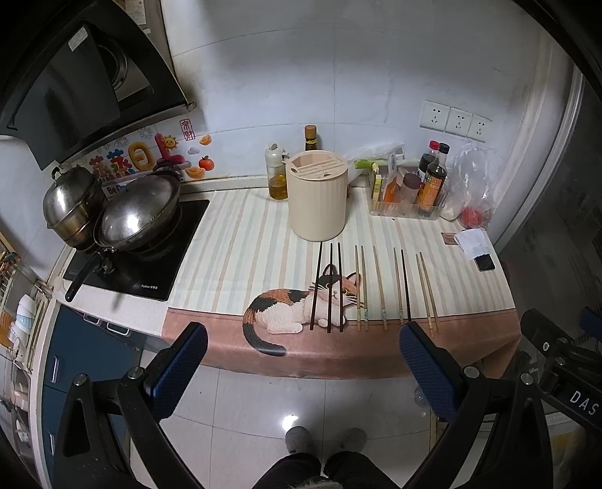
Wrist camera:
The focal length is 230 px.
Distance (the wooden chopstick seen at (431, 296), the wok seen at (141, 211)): 82 cm.
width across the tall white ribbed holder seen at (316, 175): 14 cm.
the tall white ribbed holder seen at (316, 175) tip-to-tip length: 24 cm.
